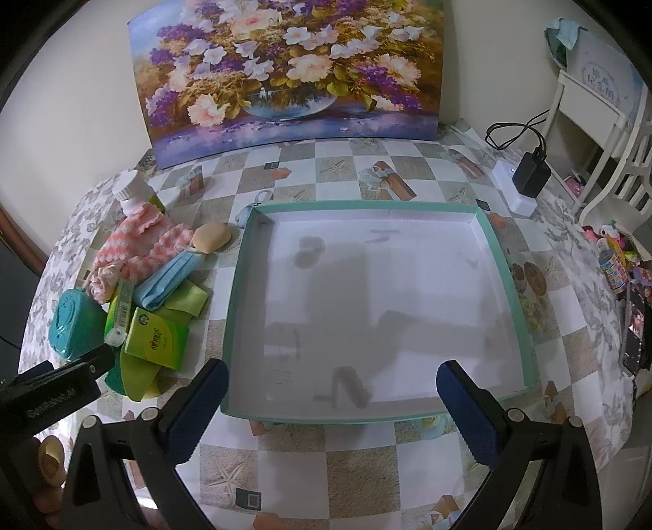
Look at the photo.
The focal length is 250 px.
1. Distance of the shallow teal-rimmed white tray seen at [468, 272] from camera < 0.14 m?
no
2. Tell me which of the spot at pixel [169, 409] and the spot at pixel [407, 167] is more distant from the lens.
the spot at pixel [407, 167]
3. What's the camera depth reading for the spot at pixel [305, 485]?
0.164 m
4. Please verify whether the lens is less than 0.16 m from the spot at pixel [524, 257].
no
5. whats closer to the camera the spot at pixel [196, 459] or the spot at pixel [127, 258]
the spot at pixel [196, 459]
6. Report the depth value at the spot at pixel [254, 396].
0.207 m
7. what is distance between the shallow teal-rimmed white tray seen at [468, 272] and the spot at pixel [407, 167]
0.200 m
